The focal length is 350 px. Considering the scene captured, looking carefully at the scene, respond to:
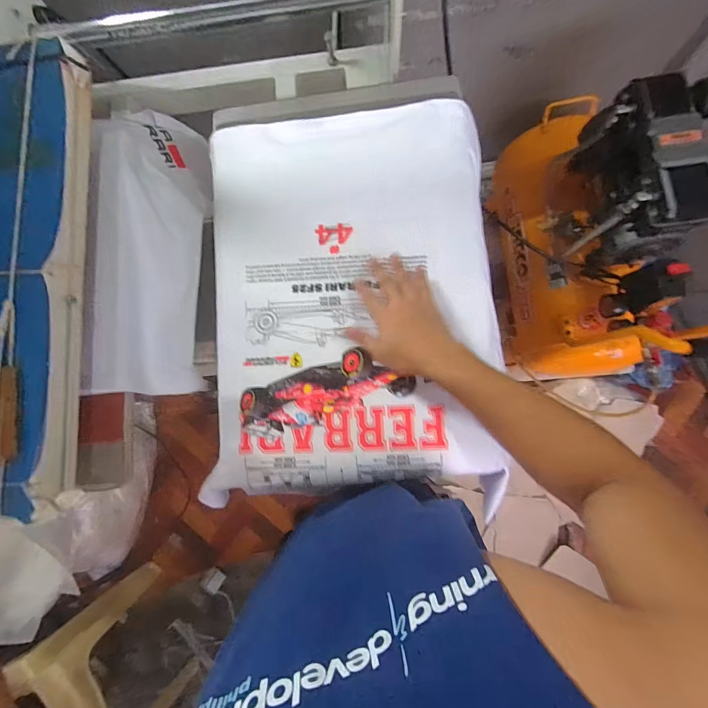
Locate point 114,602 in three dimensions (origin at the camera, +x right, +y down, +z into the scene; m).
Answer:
(-0.807, 0.835, 1.189)

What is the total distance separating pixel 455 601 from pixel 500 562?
0.056m

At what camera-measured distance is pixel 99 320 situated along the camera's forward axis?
0.540 meters

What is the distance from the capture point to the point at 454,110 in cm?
52.3

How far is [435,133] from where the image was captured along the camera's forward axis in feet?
1.698

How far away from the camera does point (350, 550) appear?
1.045 feet

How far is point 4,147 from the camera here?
447 mm

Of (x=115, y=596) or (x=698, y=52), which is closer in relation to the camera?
(x=698, y=52)

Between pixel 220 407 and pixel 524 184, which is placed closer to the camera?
pixel 220 407

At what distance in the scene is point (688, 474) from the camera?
4.274 ft

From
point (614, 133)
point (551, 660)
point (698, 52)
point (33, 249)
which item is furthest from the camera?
point (698, 52)

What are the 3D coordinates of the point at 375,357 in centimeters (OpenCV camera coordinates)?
(2.7, 0.4, 44.0)

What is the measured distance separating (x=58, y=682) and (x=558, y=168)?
72.74 inches

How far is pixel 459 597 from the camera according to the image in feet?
0.688

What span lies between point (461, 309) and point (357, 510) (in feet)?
0.970

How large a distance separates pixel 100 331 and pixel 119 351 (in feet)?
0.131

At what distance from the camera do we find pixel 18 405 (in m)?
0.389

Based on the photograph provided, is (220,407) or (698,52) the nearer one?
(220,407)

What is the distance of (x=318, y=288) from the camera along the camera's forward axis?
1.692ft

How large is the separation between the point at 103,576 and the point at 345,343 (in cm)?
147.5

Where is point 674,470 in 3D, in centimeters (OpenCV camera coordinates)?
(119.3, 43.4, 131.7)

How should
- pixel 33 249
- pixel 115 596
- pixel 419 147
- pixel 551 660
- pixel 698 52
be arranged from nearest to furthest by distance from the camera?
pixel 551 660, pixel 33 249, pixel 419 147, pixel 698 52, pixel 115 596

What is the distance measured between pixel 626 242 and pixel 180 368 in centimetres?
86.9
